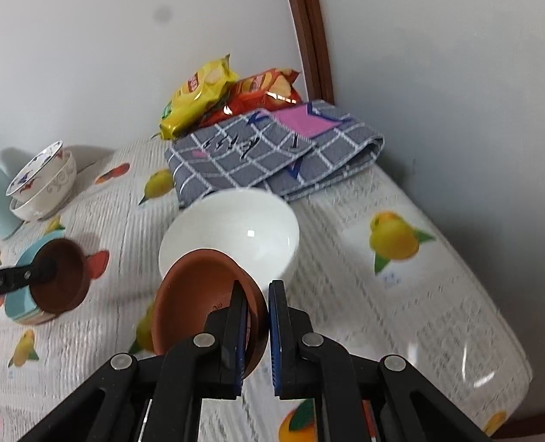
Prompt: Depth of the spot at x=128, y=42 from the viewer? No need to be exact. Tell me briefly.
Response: Its depth is about 16 inches.

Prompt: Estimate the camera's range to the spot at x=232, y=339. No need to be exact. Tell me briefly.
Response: It's roughly 3 inches from the lens.

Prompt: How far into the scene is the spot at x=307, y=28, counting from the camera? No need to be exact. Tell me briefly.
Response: Maybe 19 inches.

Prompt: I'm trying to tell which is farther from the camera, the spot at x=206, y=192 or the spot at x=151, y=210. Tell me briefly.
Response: The spot at x=151, y=210 is the more distant one.

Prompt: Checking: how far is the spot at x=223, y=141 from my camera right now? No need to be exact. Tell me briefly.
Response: I'd estimate 14 inches.

